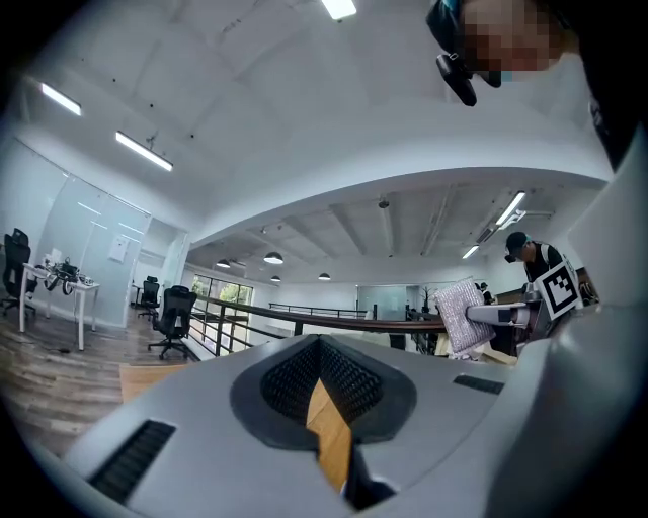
Estimate the camera's range to the spot at (446, 231).
(A) 854 centimeters
(B) 400 centimeters
(C) 1249 centimeters
(D) 584 centimeters
-> B
Please tell me the depth of the spot at (225, 143) as seen from the camera.
(A) 327 centimeters
(B) 760 centimeters
(C) 499 centimeters
(D) 214 centimeters
-> D
How far does the spot at (382, 164) lie from the point of view of this shot?
(A) 79 centimeters
(B) 125 centimeters
-> B
Which has more distance from the camera: the spot at (402, 231) or the spot at (377, 240)?
(A) the spot at (402, 231)
(B) the spot at (377, 240)
-> B
